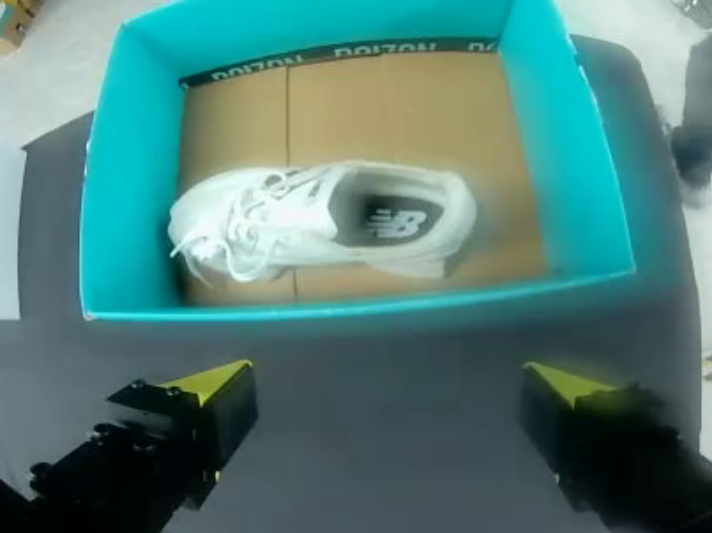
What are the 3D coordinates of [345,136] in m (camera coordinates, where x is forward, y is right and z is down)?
(0.379, -0.013, -0.137)

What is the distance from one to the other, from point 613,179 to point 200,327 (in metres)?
0.412

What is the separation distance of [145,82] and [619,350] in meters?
0.589

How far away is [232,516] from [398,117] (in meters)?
0.512

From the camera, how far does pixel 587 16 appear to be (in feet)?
3.631

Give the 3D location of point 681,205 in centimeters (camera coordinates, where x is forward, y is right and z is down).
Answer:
(33.0, 40.4, -6.7)

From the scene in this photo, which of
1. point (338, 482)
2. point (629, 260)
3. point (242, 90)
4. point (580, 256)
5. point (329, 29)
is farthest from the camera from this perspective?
point (242, 90)

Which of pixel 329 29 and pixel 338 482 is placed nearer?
pixel 329 29

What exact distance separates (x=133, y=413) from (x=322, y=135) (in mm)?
358

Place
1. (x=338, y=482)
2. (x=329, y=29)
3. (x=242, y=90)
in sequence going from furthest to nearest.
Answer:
(x=242, y=90) → (x=338, y=482) → (x=329, y=29)

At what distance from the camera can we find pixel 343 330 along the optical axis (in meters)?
0.369

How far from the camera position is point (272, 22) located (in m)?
0.310

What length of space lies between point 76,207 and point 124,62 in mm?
260

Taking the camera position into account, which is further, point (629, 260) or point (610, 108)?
point (610, 108)

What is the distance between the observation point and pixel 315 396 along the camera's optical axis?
0.368 meters

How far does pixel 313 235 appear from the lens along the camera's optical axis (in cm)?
25.5

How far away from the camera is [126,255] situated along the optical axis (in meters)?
0.296

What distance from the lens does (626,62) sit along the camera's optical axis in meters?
0.349

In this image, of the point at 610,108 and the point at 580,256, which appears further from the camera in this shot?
the point at 610,108

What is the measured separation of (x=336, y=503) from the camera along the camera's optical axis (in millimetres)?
358

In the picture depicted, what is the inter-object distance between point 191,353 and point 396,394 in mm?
229

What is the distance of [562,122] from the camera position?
0.258m

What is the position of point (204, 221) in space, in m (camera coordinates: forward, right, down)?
(0.301, -0.131, -0.036)
